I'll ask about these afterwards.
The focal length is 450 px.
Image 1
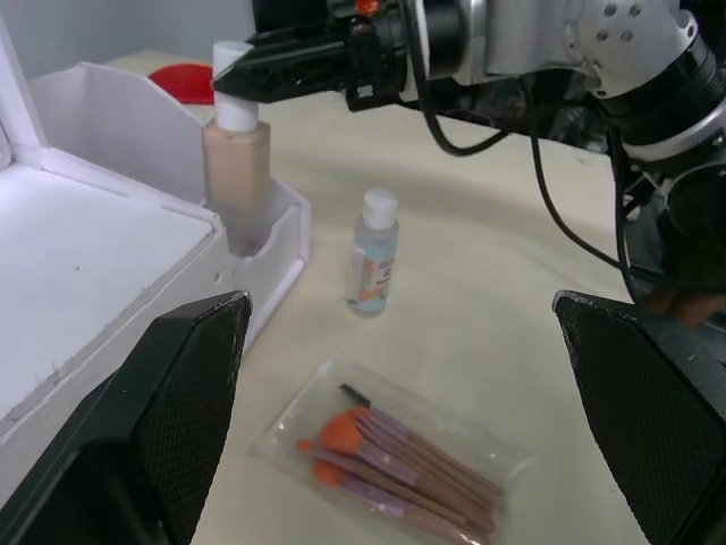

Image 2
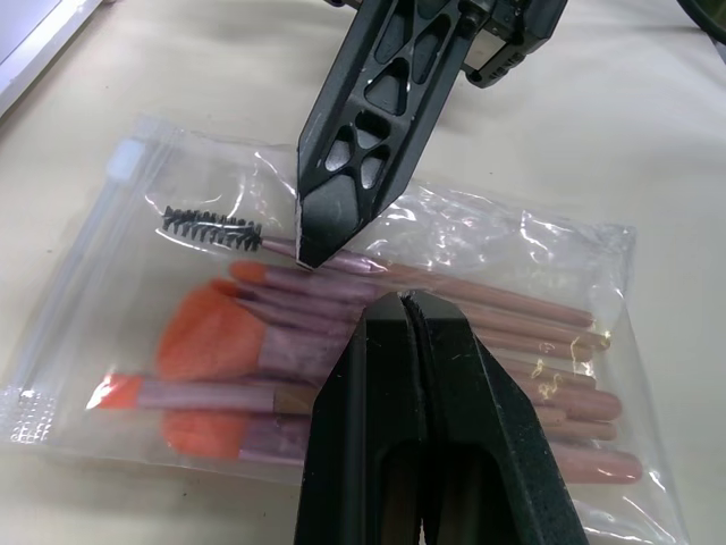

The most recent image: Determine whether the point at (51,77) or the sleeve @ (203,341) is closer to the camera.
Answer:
sleeve @ (203,341)
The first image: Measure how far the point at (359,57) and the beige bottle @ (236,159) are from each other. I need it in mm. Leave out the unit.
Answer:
103
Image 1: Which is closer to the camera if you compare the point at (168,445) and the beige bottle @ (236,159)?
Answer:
point at (168,445)
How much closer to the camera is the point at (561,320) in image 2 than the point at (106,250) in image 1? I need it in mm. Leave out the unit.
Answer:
92
